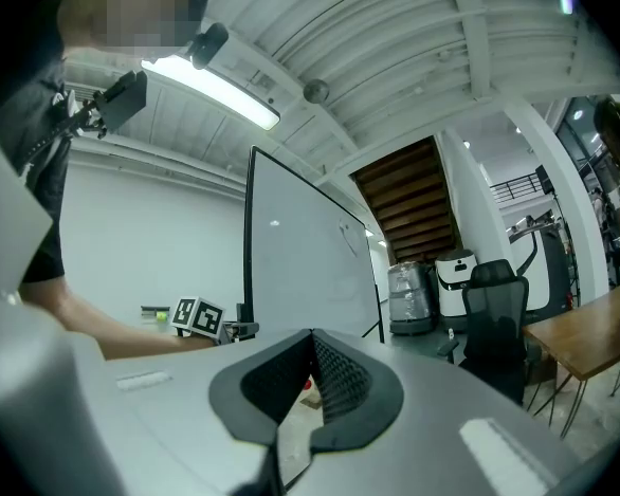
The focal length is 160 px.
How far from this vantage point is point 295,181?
739 millimetres

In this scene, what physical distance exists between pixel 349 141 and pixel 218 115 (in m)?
1.431

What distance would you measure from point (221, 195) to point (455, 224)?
379.2 centimetres

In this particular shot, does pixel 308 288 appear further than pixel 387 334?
No

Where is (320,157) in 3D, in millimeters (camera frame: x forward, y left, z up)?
(2052, -137, 1263)

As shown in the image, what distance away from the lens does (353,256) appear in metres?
1.065

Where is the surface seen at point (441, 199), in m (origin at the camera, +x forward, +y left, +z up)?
(2.080, -2.103, 0.789)

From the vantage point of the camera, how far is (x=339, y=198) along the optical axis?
2.909 m

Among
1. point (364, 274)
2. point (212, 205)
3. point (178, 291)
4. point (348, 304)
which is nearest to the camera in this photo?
point (348, 304)

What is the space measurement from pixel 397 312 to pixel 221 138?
324.0 centimetres

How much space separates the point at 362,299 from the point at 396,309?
1.505 metres

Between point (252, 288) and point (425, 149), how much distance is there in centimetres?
245.8

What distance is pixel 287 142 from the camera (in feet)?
5.769

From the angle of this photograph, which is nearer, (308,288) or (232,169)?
(308,288)

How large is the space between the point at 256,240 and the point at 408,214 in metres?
2.790

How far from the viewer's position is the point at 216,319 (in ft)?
0.901

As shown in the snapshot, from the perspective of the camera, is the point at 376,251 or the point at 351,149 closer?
the point at 351,149

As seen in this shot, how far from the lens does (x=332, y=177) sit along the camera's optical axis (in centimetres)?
208.8

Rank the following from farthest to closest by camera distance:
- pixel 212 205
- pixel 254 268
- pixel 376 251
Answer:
1. pixel 376 251
2. pixel 212 205
3. pixel 254 268

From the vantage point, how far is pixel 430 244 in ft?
8.462

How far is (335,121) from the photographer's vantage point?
1.352 m

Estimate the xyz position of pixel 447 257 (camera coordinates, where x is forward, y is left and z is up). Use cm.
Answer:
(173.0, -180.8, -11.9)

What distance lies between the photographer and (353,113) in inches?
55.50
